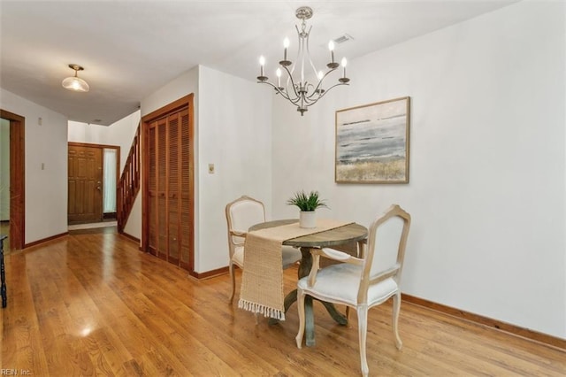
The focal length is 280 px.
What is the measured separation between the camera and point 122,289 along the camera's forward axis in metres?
2.90

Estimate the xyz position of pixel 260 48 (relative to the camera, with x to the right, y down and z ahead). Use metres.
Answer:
(-0.23, -1.41, 2.81)

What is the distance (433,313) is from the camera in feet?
7.98

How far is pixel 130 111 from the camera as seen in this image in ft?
17.5

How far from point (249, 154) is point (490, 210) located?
268cm

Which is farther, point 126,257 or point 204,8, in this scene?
point 126,257

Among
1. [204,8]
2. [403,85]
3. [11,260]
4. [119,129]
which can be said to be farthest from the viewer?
[119,129]

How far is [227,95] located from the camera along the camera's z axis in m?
3.52

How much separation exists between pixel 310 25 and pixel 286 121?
1.52 meters

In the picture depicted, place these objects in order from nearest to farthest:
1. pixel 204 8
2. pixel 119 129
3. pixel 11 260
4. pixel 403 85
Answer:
pixel 204 8 < pixel 403 85 < pixel 11 260 < pixel 119 129

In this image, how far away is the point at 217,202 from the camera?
343 centimetres

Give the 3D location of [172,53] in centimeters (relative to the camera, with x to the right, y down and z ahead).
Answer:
(-117, -142, 293)

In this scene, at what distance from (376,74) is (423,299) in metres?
2.23

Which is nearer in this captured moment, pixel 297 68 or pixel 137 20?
pixel 137 20

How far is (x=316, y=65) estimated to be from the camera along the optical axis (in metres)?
3.22

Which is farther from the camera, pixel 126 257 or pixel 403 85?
pixel 126 257

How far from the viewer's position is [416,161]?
2596mm

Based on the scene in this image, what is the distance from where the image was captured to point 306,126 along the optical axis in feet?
11.6

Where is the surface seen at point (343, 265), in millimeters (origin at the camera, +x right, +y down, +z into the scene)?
(464, 586, 2133)

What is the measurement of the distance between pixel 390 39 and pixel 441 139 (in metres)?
1.06

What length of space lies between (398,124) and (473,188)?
86cm

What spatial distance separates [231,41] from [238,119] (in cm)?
109

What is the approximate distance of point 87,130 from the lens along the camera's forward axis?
7.35 metres
